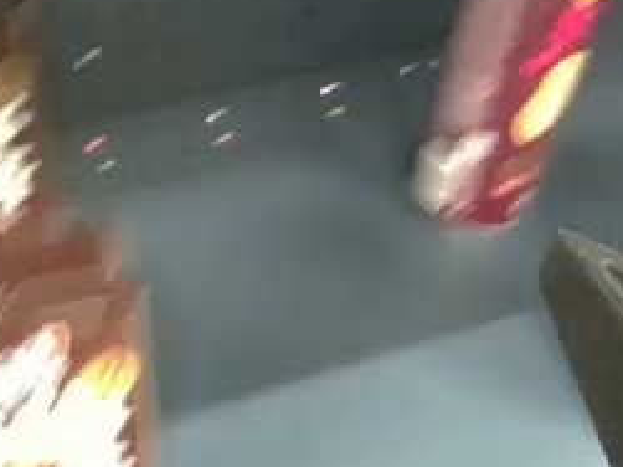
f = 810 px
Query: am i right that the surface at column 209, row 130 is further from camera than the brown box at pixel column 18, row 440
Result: Yes.
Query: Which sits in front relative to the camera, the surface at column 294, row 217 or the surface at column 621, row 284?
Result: surface at column 621, row 284
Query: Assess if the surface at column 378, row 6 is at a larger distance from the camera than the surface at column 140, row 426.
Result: Yes.
